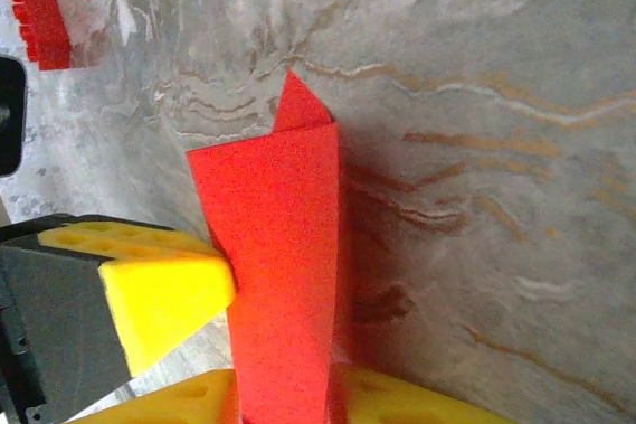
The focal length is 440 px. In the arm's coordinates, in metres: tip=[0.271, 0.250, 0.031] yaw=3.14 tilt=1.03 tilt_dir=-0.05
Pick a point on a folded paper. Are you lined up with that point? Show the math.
Folded paper: at (284, 289)
Going straight down, the gripper lands at: (336, 363)
Gap right in the image ≈ -0.020 m
Gap up in the image ≈ 0.010 m
Image right, in the arm's axes = (cos(yaw), sin(yaw)) = (cos(3.14), sin(3.14)) = (-1.000, 0.002)
Image up, in the arm's axes = (-sin(yaw), cos(yaw)) = (-0.002, -1.000)
Move = gap right · image right + gap up · image up = -0.020 · (-1.000, 0.002) + 0.010 · (-0.002, -1.000) = (0.020, -0.010) m
Goal = tip + move = (0.271, 0.250) + (0.020, -0.010) = (0.291, 0.240) m
Length of the move = √(0.020² + (-0.010)²) = 0.022 m
Lined up (within 0.02 m)? 0.022 ≥ 0.02, so no
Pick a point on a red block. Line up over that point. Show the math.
Red block: at (38, 10)
Going straight down, the gripper lands at: (336, 363)
Gap right in the image ≈ -0.268 m
Gap up in the image ≈ 0.089 m
Image right, in the arm's axes = (cos(yaw), sin(yaw)) = (cos(3.14), sin(3.14)) = (-1.000, 0.002)
Image up, in the arm's axes = (-sin(yaw), cos(yaw)) = (-0.002, -1.000)
Move = gap right · image right + gap up · image up = -0.268 · (-1.000, 0.002) + 0.089 · (-0.002, -1.000) = (0.268, -0.090) m
Goal = tip + move = (0.271, 0.250) + (0.268, -0.090) = (0.539, 0.160) m
Length of the move = √(0.268² + (-0.090)²) = 0.283 m
Already lined up (within 0.02 m)? 0.283 ≥ 0.02, so no
